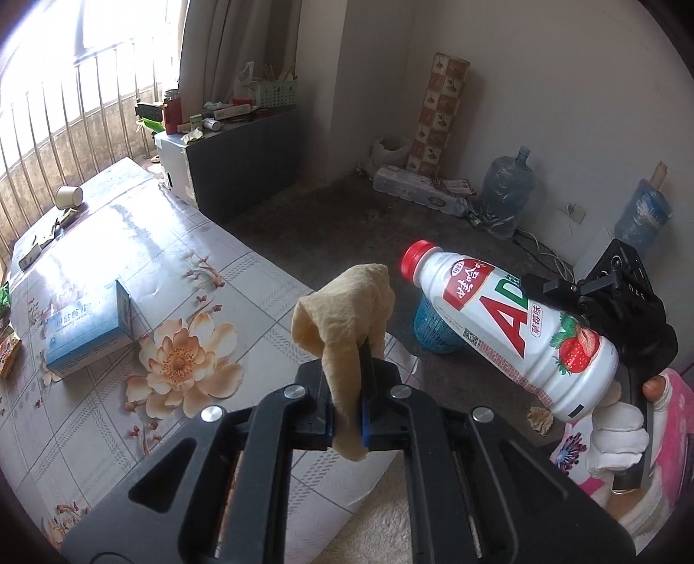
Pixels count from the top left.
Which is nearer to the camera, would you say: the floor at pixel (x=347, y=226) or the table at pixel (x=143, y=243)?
the table
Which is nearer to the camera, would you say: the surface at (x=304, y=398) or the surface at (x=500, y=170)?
the surface at (x=304, y=398)
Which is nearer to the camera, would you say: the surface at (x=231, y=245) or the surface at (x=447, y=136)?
the surface at (x=231, y=245)
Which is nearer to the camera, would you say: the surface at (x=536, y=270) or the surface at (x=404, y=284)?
the surface at (x=404, y=284)
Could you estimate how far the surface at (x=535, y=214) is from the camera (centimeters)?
roughly 123.3 cm
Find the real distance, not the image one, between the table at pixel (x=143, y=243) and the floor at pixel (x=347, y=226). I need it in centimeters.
roughly 89.4 cm
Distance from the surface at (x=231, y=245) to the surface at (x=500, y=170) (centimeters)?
roughly 125.0 cm
